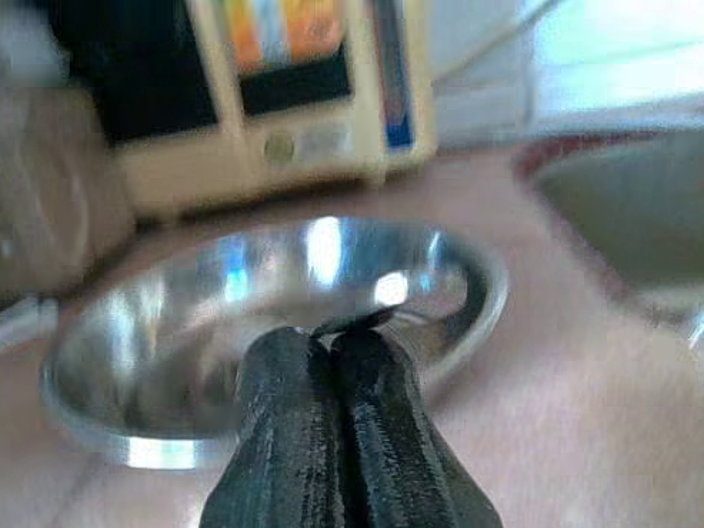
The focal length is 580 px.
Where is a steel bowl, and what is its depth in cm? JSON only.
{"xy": [139, 374], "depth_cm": 21.6}
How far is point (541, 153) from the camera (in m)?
0.422
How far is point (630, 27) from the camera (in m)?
0.455
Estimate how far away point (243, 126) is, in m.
0.363
